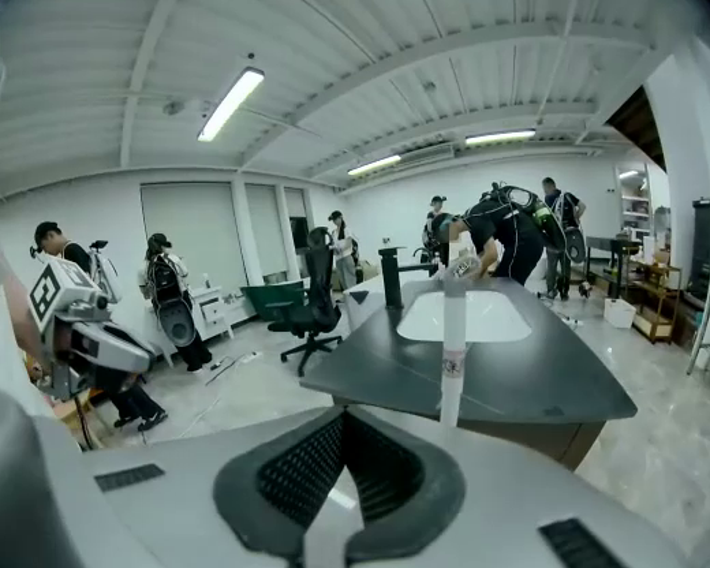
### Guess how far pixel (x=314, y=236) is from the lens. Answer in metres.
1.531 m

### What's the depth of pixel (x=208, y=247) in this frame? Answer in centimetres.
293.4 cm

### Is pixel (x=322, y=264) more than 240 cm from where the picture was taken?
nope

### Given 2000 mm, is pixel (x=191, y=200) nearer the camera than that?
nope

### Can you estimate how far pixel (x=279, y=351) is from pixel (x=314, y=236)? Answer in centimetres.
134.5 cm

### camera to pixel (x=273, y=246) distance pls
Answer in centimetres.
401.9 cm

